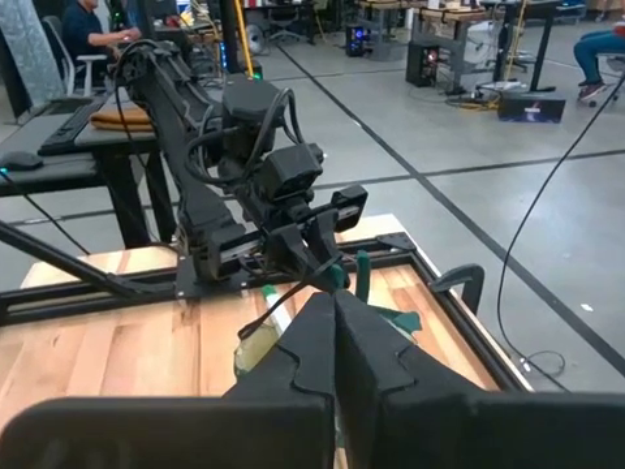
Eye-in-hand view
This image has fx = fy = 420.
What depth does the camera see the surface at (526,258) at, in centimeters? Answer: 228.1 centimeters
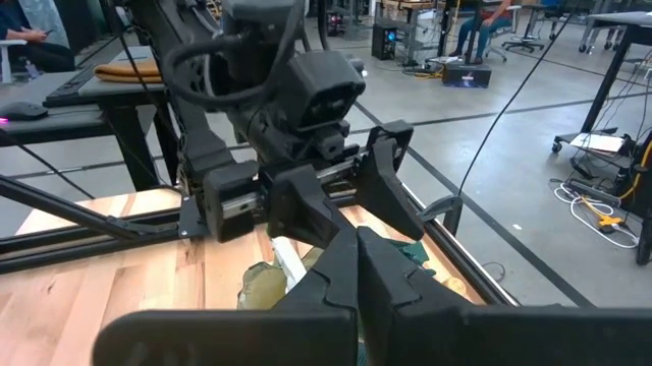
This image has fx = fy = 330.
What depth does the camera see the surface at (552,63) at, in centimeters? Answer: 503.0 centimeters
